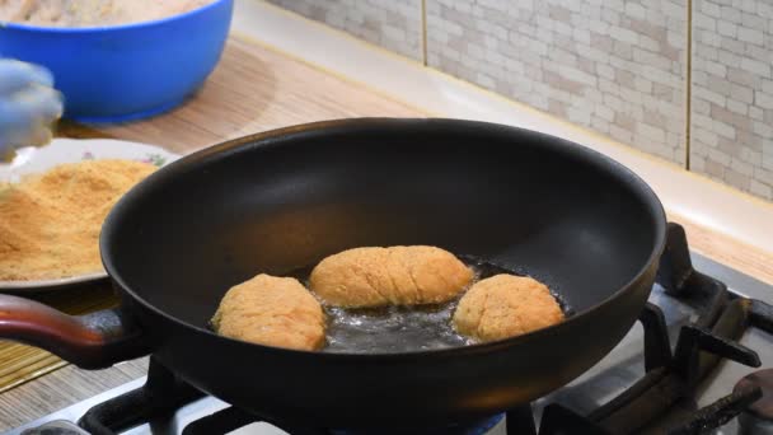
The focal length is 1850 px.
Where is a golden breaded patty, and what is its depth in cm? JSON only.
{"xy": [389, 276], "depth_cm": 96.2}
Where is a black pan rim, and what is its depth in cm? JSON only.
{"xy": [370, 125], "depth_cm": 101.9}
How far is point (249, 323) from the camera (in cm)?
90.9
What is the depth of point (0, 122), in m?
1.12
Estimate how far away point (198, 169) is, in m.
0.99
